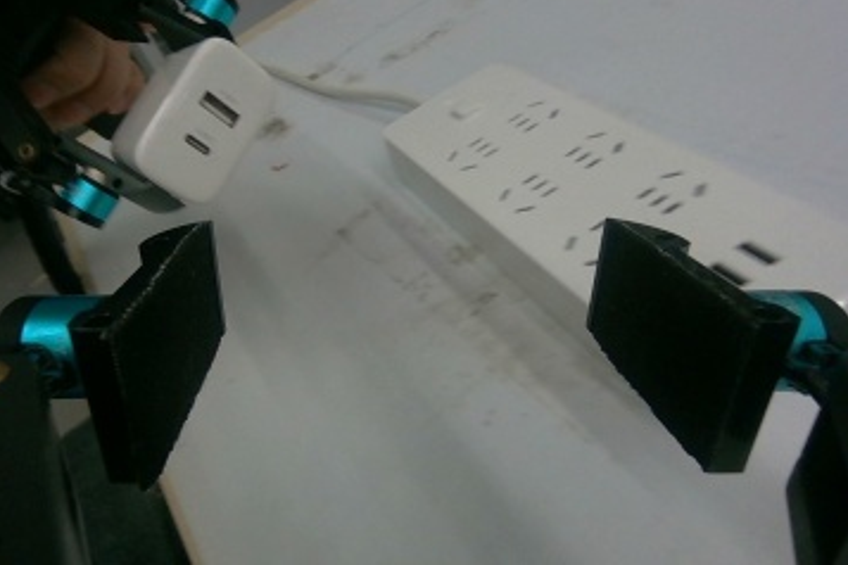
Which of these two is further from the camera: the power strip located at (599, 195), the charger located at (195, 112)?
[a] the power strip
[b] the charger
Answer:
[a] the power strip
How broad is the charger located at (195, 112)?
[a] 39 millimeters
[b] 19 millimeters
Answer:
[a] 39 millimeters
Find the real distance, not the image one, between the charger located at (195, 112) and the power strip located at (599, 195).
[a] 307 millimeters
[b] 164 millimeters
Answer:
[b] 164 millimeters
